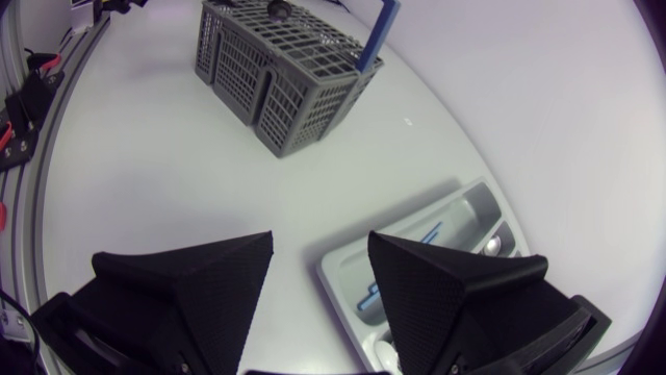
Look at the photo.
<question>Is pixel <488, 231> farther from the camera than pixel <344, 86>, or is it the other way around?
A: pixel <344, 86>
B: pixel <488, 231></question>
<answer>B</answer>
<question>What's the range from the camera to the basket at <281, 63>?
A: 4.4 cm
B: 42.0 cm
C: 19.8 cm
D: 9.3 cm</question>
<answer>C</answer>
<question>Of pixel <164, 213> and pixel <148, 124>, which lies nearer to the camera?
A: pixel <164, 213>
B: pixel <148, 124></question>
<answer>A</answer>
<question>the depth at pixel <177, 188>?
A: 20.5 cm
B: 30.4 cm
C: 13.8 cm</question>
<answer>A</answer>
